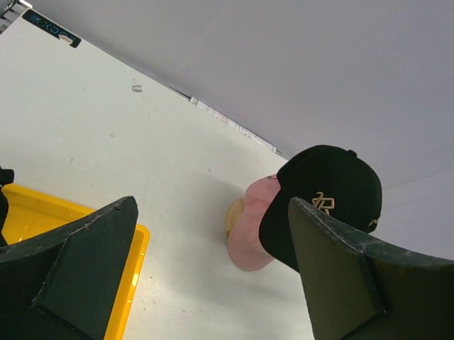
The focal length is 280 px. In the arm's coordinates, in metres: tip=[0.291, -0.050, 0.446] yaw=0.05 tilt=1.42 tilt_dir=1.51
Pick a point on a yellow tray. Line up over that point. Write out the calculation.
Yellow tray: pixel (35, 212)
Going straight down, the gripper lands at: (66, 283)
Offset right in the picture ≈ -0.074 m
Offset up in the picture ≈ 0.106 m
Picture right, in the arm's axes = (cos(yaw), sin(yaw)) = (cos(0.05), sin(0.05)) = (0.999, 0.050)
Picture up, in the arm's axes = (-sin(yaw), cos(yaw)) = (-0.050, 0.999)
Move = offset right × picture right + offset up × picture up = -0.074 × (0.999, 0.050) + 0.106 × (-0.050, 0.999) = (-0.079, 0.102) m
Target = tip + move = (0.291, -0.050) + (-0.079, 0.102) = (0.212, 0.052) m
Distance to move = √((-0.079)² + 0.102²) = 0.129 m
Already lined up (within 0.02 m)? 0.129 ≥ 0.02, so no
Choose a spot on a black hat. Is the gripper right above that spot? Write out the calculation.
Black hat: pixel (327, 176)
Going straight down, the gripper lands at: (66, 283)
Offset right in the picture ≈ 0.305 m
Offset up in the picture ≈ 0.162 m
Picture right, in the arm's axes = (cos(yaw), sin(yaw)) = (cos(0.05), sin(0.05)) = (0.999, 0.050)
Picture up, in the arm's axes = (-sin(yaw), cos(yaw)) = (-0.050, 0.999)
Move = offset right × picture right + offset up × picture up = 0.305 × (0.999, 0.050) + 0.162 × (-0.050, 0.999) = (0.297, 0.177) m
Target = tip + move = (0.291, -0.050) + (0.297, 0.177) = (0.588, 0.127) m
Distance to move = √(0.297² + 0.177²) = 0.346 m
Lined up (within 0.02 m)? 0.346 ≥ 0.02, so no
